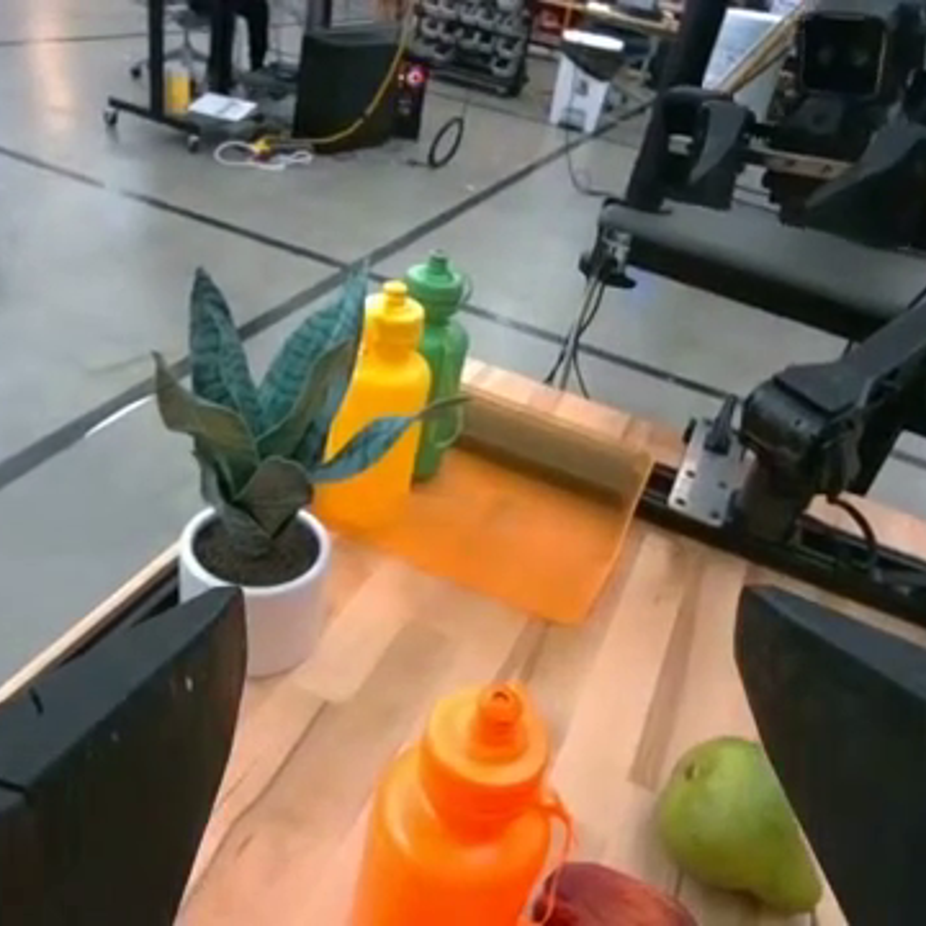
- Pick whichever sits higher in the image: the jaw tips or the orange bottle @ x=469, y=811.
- In the image, the jaw tips appear higher than the orange bottle @ x=469, y=811.
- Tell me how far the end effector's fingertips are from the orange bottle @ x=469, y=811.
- The orange bottle @ x=469, y=811 lies roughly 8.3 in from the fingertips.
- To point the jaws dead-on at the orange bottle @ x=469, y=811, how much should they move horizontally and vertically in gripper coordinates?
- To line the gripper up with the orange bottle @ x=469, y=811 in its own frame, it should move 0.3 in to the right and 6.3 in down.
